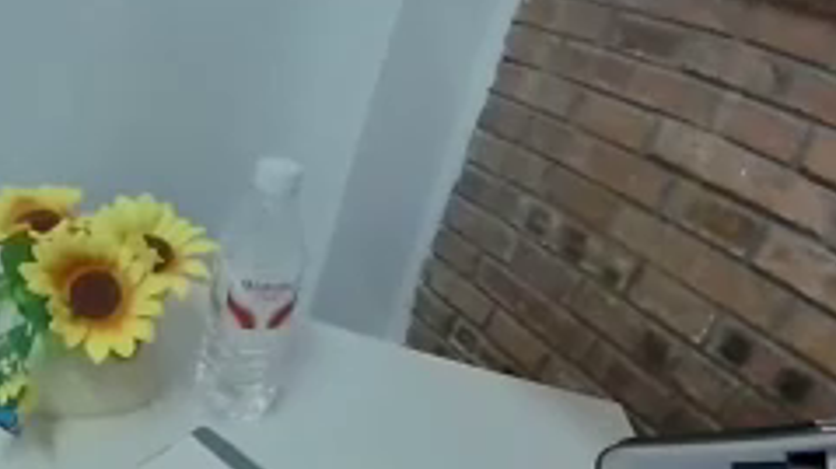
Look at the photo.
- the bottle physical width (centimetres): 6.3
